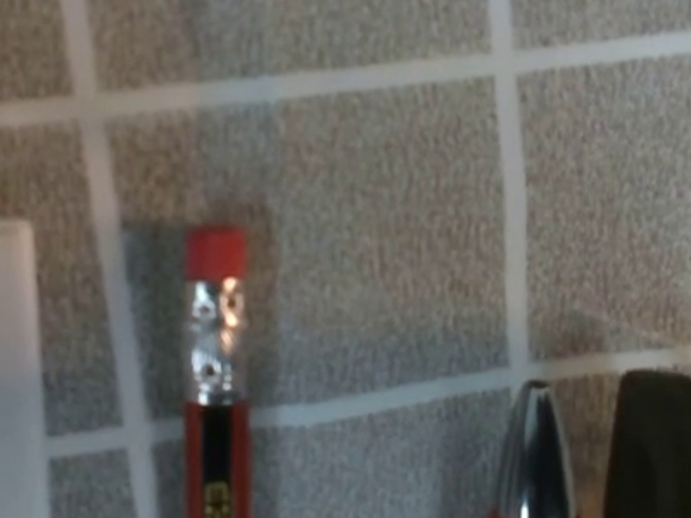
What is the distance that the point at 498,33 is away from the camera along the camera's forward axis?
0.401 ft

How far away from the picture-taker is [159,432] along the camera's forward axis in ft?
0.408

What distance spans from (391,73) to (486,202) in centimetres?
1.9

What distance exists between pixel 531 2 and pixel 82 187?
5.6 cm

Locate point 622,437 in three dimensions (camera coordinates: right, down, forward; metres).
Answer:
(0.030, 0.019, 0.114)

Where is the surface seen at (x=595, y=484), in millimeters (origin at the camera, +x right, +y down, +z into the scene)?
(31, 28, 133)

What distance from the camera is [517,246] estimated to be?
0.417 feet

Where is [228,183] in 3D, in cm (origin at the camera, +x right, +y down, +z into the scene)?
(-1.3, -0.9, 12.1)

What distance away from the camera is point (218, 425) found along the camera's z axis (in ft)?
0.393

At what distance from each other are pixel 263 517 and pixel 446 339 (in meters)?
0.031

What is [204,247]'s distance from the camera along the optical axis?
117 millimetres

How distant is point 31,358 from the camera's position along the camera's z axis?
11.8 centimetres

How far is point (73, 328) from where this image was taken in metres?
0.121

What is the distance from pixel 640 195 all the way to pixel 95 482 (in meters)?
0.074

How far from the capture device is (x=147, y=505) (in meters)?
0.126

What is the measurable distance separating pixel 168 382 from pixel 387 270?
2.9 cm

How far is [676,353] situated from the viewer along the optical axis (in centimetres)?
13.2
